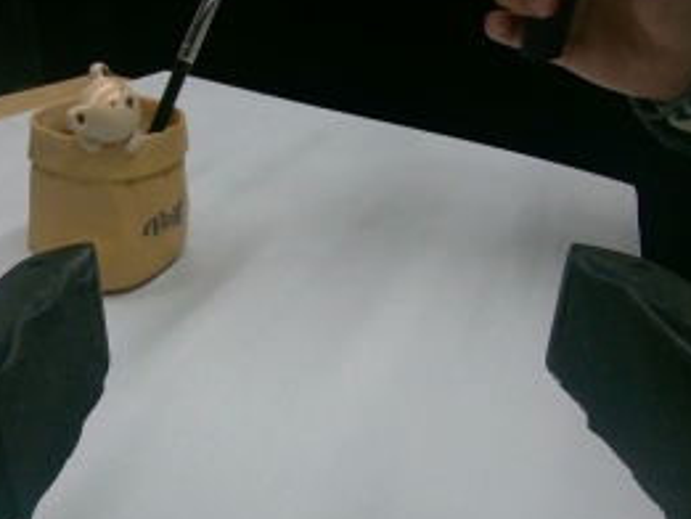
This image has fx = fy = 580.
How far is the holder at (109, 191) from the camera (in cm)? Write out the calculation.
Physical size ≈ 10.2 cm
Opposite edges: (108, 72), (108, 292)
Size in the image = 292 - 72 = 220 px
Distance from the camera = focal length × physical size / size in the image = 580 × 10.2 / 220 = 26.9 cm
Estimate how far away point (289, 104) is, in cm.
62.4
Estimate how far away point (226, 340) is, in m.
0.270
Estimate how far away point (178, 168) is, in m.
0.290
